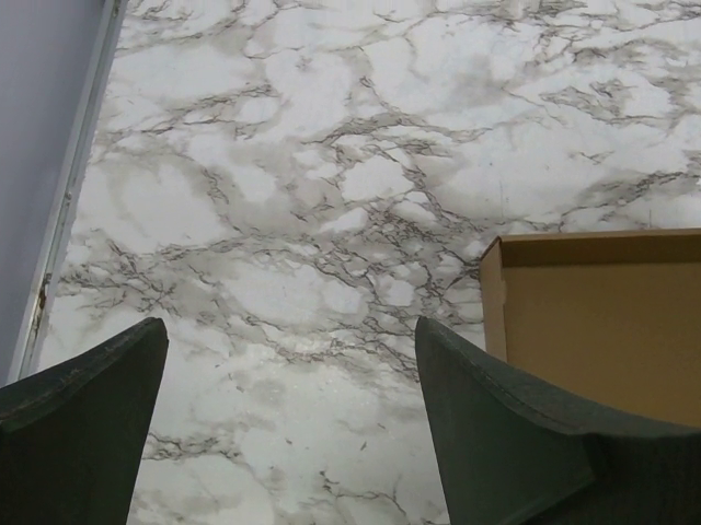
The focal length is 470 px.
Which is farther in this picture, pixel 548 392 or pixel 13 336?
pixel 13 336

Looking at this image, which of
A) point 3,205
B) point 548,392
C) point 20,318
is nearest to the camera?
point 548,392

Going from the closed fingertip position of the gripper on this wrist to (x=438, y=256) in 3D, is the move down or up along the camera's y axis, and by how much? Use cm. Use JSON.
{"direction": "up", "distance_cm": 2.5}

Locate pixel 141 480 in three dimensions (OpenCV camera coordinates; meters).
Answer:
(-0.158, 0.166, 0.345)

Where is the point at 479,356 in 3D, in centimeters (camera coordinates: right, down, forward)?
(2.9, 2.1, 11.1)

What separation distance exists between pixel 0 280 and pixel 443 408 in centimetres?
42.9

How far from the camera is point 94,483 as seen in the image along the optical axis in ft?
0.310

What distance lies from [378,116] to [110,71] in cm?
26.8

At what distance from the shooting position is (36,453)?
7.4 centimetres

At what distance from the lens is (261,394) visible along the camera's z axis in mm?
358

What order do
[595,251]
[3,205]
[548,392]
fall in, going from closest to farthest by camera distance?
[548,392], [595,251], [3,205]

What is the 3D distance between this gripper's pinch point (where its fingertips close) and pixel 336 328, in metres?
0.223

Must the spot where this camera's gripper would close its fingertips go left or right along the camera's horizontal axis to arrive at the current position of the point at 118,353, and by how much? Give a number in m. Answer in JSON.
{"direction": "left", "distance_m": 0.035}

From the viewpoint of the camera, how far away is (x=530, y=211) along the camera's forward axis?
0.386m

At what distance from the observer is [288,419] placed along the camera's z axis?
352 millimetres

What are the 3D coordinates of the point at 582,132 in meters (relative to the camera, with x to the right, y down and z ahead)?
(0.187, -0.105, 0.401)

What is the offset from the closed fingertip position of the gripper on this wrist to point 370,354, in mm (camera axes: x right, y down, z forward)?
(34, 50, 214)

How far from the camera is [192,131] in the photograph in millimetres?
421

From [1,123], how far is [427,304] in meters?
0.392

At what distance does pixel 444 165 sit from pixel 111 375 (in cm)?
34.1

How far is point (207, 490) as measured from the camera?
0.341 m

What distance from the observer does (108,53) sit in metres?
0.454

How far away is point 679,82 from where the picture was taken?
0.408 metres

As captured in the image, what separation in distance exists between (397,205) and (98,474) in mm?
324

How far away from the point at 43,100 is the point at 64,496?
0.470 m

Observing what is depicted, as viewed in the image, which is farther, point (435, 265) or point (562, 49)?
point (562, 49)

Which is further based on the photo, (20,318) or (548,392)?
(20,318)
